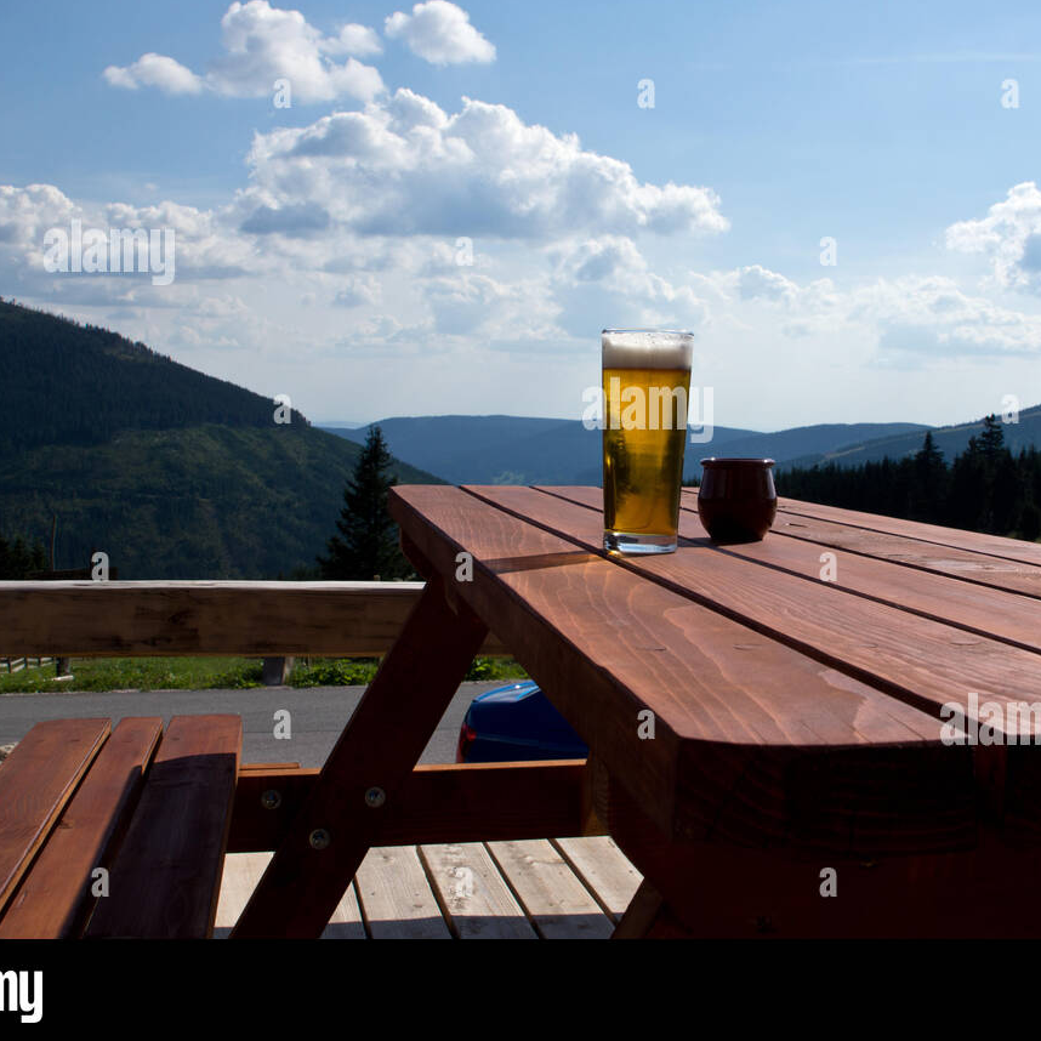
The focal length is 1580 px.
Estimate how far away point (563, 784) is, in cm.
274.7
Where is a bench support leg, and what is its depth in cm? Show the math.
Position in the image: (364, 768)
Opposite edges: (269, 936), (459, 601)
Span in the image = sqrt((459 - 269)^2 + (936 - 601)^2) = 385 px
Physical span: about 58.5 cm
Depth = focal length * physical span / span in the image = 1580 * 58.5 / 385 = 240.1 cm
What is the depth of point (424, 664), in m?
2.45
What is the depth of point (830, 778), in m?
1.11
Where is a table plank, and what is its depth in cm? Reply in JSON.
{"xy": [989, 676], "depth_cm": 128.2}
